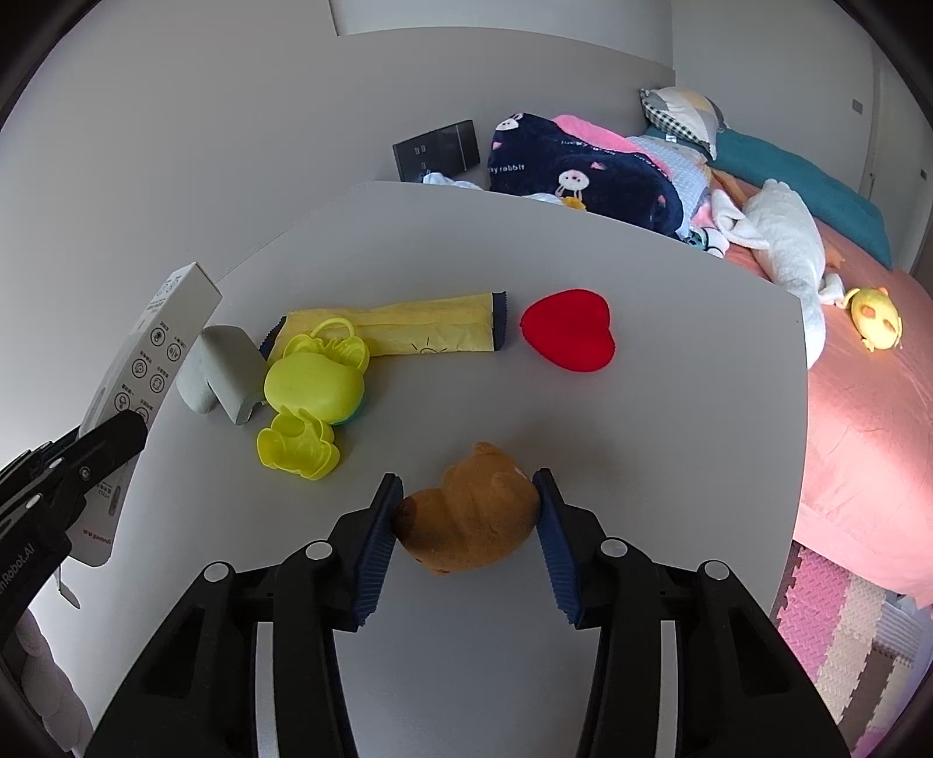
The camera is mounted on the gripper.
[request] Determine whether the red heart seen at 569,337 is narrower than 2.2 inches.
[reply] yes
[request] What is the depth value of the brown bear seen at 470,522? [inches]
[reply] 3.8 inches
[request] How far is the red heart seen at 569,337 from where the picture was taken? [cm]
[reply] 16.2 centimetres
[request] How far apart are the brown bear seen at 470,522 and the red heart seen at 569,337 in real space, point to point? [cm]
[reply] 10.1 centimetres
